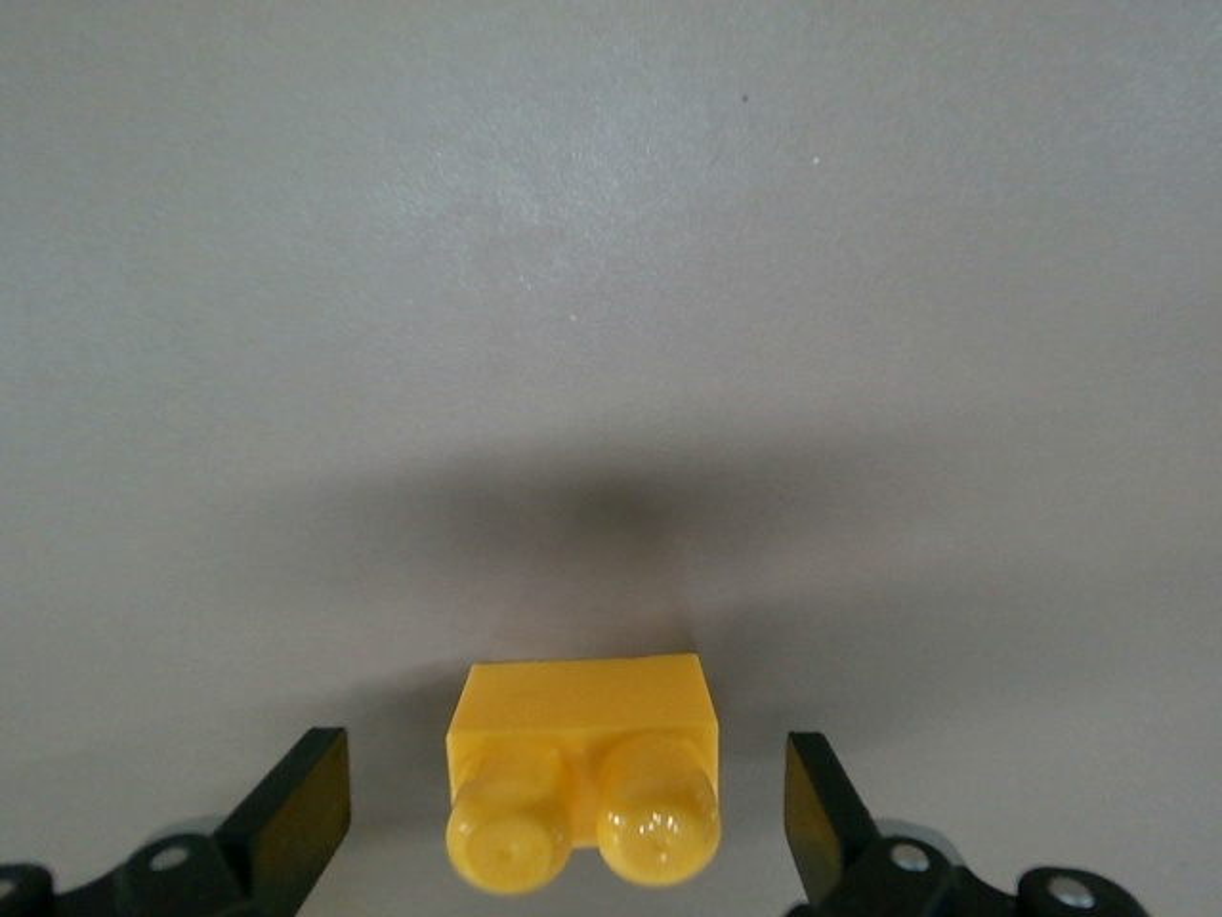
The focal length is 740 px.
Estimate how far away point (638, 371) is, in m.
0.19
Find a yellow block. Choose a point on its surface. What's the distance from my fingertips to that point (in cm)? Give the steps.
Where the fingertips would meet: pixel (570, 746), depth: about 16.4 cm
Yellow block: pixel (587, 753), depth: about 16.6 cm
Forward = object depth - fingertip depth = 16.6 - 16.4 = 0.2 cm
Right of the fingertips: about 0.4 cm
Down from the fingertips: about 0.2 cm
Distance = sqrt(forward^2 + right^2 + down^2) = sqrt(0.2^2 + 0.4^2 + 0.2^2) = 0.5 cm
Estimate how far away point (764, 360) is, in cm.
18.7
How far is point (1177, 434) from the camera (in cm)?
19.6
